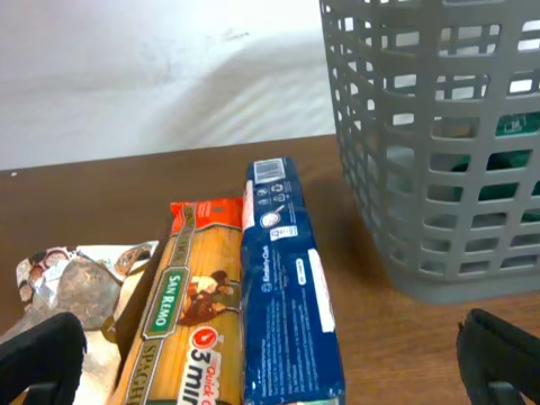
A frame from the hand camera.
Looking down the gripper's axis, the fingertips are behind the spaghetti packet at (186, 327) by 13.4 cm.
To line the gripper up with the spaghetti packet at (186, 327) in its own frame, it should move 7.3 cm to the left and 13.3 cm down.
